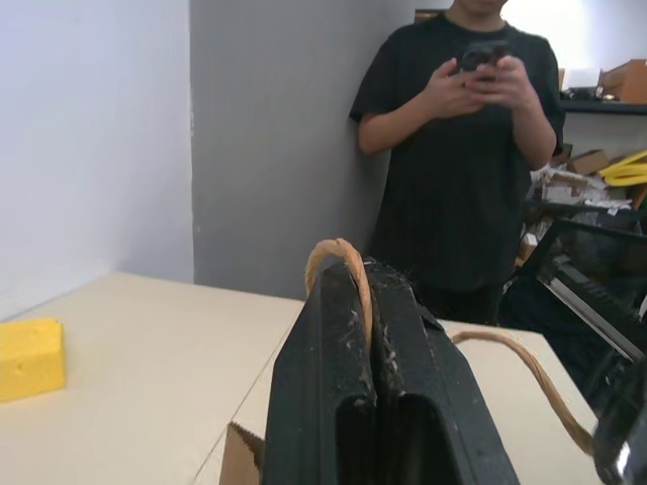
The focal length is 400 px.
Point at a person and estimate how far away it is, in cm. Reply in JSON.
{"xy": [460, 152], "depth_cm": 87.6}
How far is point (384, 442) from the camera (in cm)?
6.0
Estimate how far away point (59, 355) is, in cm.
42.8
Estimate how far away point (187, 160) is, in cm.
90.0
